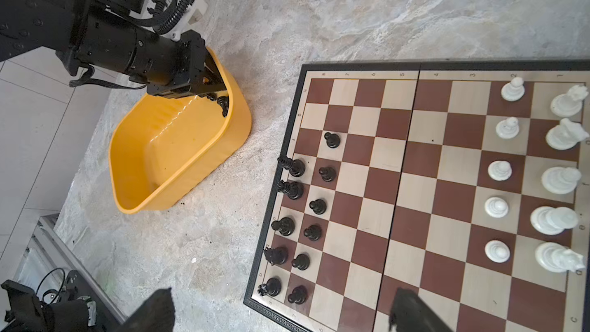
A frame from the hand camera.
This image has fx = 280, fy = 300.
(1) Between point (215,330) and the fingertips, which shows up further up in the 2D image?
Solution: the fingertips
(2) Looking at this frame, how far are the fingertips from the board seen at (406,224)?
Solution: approximately 0.211 metres
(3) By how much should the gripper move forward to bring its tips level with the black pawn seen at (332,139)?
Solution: approximately 0.221 metres
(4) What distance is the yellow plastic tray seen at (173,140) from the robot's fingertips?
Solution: approximately 0.438 metres
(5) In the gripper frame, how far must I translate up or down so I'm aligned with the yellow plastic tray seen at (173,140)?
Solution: 0.121 metres down
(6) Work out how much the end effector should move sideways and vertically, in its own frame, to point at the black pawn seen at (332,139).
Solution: 0.062 metres to the right, 0.046 metres down
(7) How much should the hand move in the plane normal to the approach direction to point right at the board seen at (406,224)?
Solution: 0.123 metres to the right, 0.094 metres down
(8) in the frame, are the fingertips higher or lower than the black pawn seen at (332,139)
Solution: lower
